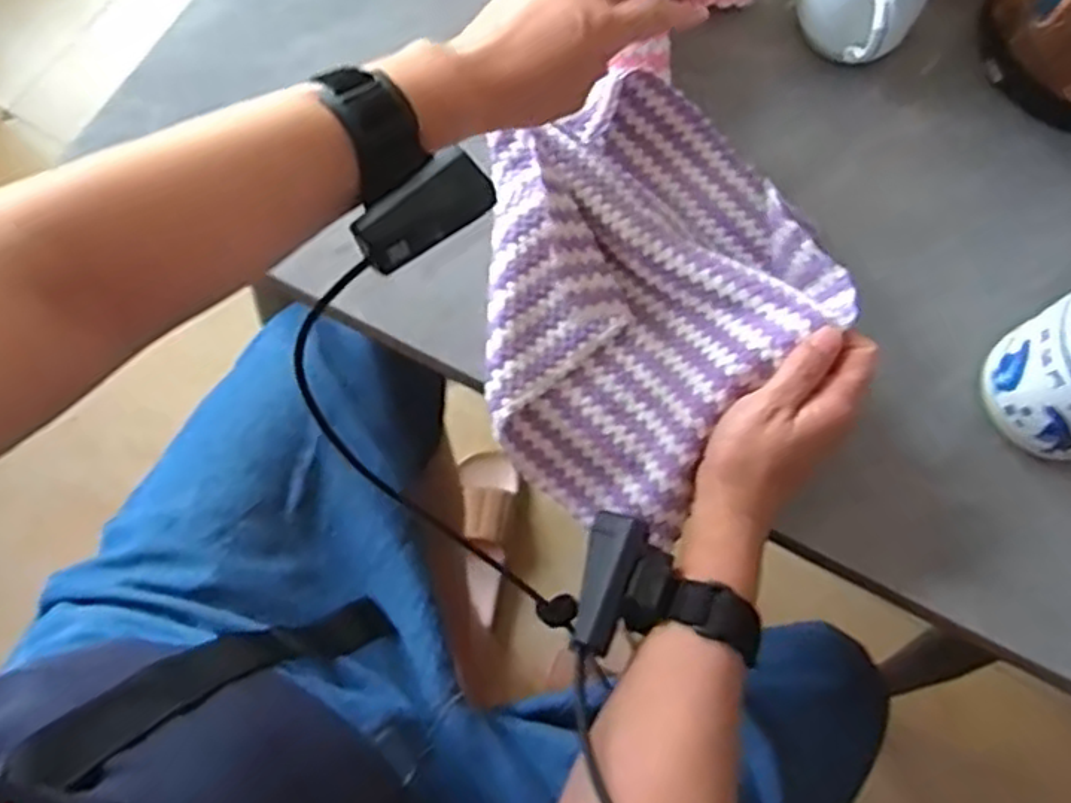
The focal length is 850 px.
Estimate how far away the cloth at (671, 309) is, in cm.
50.0
